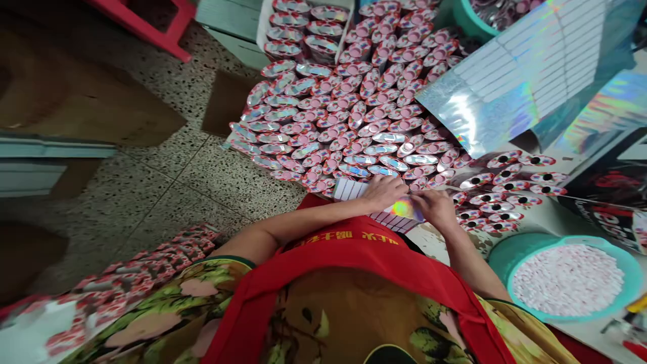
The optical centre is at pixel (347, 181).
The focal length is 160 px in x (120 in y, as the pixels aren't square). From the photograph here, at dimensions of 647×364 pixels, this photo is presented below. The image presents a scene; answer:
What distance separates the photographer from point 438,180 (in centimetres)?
41.7

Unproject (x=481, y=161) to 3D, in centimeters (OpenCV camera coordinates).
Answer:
(36.1, -7.3, 42.7)

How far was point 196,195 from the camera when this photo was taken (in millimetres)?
1241

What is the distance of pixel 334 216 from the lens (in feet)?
1.01

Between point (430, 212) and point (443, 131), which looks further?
point (443, 131)

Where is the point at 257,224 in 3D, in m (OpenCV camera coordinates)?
(-0.152, 0.096, 0.271)

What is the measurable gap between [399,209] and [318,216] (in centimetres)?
21.8

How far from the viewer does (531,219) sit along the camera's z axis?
1.631ft

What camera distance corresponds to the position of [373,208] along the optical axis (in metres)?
0.33

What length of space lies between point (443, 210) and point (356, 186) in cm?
20.1

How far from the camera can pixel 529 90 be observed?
0.32m

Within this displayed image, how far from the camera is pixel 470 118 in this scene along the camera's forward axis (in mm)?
348

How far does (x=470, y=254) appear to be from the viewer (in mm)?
297

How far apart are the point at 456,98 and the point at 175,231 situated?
211.8 centimetres

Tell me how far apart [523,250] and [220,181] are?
1.63 meters

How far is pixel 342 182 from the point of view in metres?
0.41

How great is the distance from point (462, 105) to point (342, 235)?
0.43m

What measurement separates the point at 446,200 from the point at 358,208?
0.638ft

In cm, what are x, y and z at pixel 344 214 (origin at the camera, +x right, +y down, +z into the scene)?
(-0.6, 8.5, 31.3)
